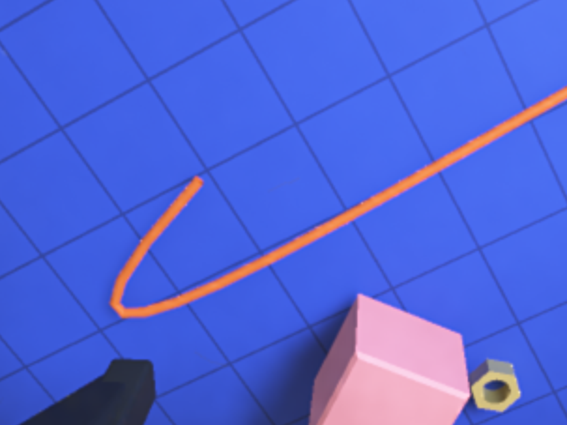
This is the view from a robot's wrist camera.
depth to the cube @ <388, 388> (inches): 11
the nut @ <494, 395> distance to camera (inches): 12
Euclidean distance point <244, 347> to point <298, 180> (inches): 3
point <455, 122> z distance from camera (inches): 11
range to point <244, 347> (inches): 12
